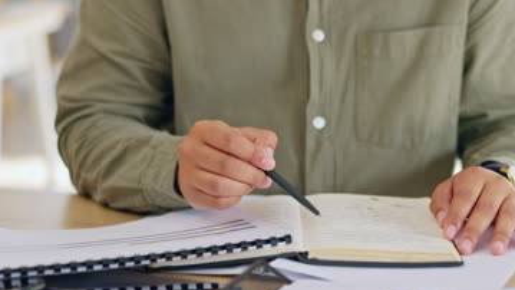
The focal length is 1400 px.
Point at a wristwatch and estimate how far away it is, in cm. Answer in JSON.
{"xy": [507, 175], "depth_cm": 140.7}
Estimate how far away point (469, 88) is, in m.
1.641
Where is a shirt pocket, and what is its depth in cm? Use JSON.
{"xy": [408, 85], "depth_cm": 163.1}
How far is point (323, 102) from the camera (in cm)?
163.1
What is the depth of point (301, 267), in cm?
120.0
